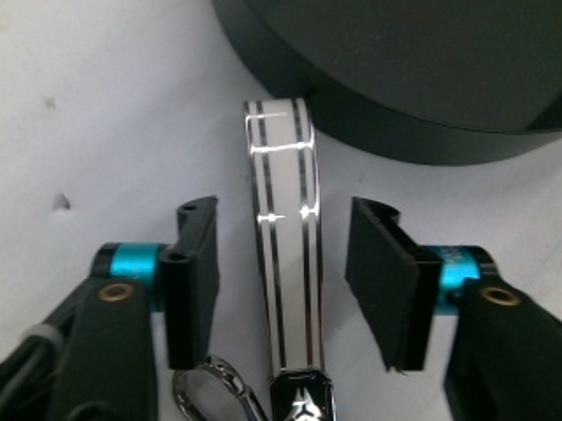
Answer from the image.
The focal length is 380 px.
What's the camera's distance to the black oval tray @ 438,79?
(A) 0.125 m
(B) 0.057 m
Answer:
A
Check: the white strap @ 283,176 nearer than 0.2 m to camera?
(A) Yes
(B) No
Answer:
A
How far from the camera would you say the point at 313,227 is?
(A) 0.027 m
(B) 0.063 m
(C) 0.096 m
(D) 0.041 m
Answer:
C
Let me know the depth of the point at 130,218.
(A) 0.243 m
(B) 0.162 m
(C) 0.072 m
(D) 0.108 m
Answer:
D
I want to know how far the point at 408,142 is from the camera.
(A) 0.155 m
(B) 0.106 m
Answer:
B
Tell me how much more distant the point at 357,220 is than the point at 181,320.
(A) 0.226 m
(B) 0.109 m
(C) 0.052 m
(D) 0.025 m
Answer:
D
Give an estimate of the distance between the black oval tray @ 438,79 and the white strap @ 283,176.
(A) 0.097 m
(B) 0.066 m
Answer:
B
